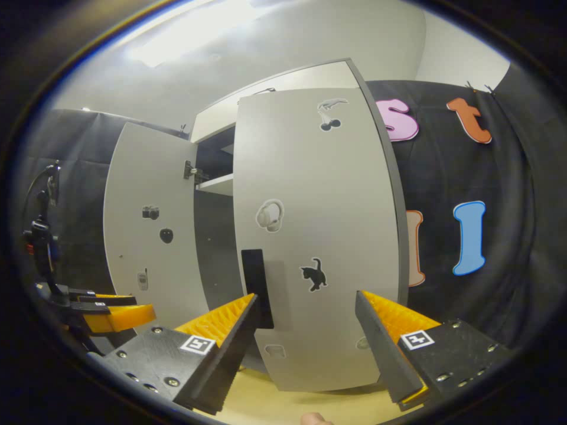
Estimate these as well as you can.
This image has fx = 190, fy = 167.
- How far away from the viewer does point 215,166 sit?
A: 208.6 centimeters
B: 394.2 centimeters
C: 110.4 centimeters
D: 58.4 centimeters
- D: 58.4 centimeters
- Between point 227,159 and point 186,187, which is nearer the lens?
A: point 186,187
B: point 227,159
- A: point 186,187
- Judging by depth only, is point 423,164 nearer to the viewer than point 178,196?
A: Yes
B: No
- B: No
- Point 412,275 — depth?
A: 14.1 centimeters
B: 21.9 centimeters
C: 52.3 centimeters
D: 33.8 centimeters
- C: 52.3 centimeters
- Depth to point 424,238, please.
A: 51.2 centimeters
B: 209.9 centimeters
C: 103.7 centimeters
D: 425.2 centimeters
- A: 51.2 centimeters
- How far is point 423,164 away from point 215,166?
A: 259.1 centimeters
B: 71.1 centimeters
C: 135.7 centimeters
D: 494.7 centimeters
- B: 71.1 centimeters
